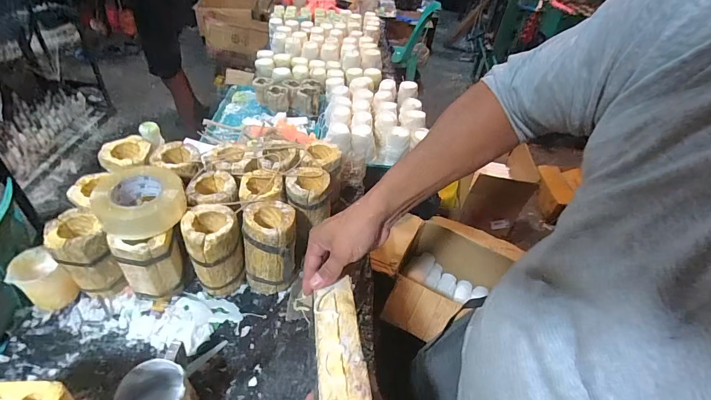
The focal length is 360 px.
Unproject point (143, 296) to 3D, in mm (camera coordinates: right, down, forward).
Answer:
(-386, 174, 644)

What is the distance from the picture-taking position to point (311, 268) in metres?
0.46

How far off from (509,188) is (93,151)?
2.14 m

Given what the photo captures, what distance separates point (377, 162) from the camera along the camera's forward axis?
1076 mm

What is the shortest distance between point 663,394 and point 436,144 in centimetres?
31.3

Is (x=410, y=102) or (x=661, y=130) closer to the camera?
(x=661, y=130)

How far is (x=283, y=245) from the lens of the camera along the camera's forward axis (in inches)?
23.89

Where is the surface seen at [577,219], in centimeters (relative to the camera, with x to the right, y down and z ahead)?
(16.1, 1.4, 26.3)

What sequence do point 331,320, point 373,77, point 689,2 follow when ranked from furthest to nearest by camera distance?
point 373,77 > point 331,320 > point 689,2

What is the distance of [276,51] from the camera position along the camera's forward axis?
4.693 feet

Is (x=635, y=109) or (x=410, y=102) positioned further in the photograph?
(x=410, y=102)

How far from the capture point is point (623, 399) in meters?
0.22

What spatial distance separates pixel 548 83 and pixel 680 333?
23.9 centimetres

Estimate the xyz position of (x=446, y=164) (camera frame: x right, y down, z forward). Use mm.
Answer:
(112, -44, 448)

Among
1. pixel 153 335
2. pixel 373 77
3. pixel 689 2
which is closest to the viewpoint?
pixel 689 2

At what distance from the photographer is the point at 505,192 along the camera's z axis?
1.45 meters

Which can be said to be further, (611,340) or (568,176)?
(568,176)

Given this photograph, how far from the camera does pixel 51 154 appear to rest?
1830mm

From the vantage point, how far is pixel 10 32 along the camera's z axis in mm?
1537

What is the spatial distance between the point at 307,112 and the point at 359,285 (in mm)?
723

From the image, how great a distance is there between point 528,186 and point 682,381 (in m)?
1.35

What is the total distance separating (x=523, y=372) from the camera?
293mm

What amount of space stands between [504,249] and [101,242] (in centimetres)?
97.2
